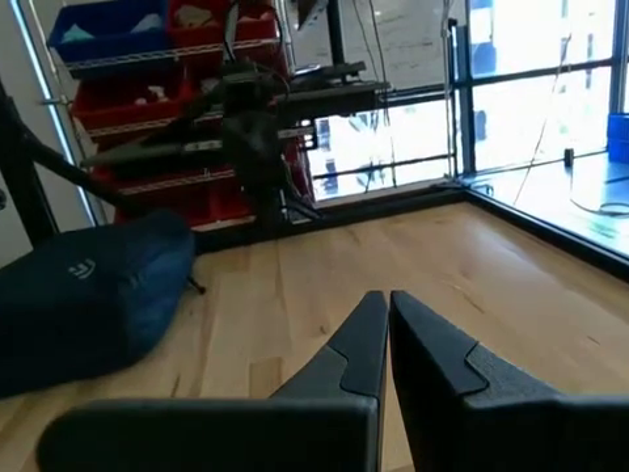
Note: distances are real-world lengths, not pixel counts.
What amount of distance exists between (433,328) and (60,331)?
43.5 cm

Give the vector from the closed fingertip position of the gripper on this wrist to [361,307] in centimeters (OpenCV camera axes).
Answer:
(-0.9, -0.4, -1.8)

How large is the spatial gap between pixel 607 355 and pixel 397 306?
0.340 meters

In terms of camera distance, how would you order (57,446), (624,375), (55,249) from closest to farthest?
(57,446)
(624,375)
(55,249)

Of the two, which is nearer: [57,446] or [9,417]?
[57,446]

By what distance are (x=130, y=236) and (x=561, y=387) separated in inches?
19.66

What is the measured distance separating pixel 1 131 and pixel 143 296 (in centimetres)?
38.7

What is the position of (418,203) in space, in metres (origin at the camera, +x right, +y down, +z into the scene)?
(0.193, -0.059, 0.771)

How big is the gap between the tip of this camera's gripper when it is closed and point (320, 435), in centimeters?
7.6

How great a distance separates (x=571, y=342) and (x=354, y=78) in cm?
108.9

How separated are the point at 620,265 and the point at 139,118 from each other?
7.233 ft

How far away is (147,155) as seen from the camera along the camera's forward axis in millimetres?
1073

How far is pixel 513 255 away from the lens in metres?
0.530

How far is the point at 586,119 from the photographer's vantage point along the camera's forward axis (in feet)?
12.116

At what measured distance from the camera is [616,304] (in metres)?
0.393

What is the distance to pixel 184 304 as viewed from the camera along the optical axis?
552 millimetres

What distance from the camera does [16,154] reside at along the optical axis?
64.9 centimetres

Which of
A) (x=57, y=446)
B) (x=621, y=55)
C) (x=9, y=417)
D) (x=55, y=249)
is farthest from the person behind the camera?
(x=621, y=55)

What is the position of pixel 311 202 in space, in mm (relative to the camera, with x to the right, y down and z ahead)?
(-4, -64, 815)

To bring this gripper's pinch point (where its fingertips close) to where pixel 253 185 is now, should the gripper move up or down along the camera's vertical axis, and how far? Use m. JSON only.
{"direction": "up", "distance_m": 0.102}

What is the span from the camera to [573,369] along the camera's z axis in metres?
0.325

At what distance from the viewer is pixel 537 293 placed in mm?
438

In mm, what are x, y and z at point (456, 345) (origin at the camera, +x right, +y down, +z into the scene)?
(25, 19, 72)

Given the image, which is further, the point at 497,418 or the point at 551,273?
the point at 551,273

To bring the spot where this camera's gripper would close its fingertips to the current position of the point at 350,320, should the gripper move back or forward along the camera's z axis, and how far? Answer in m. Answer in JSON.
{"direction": "back", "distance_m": 0.023}

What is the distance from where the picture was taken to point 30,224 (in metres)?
0.679

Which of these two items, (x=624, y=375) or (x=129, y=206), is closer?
(x=624, y=375)
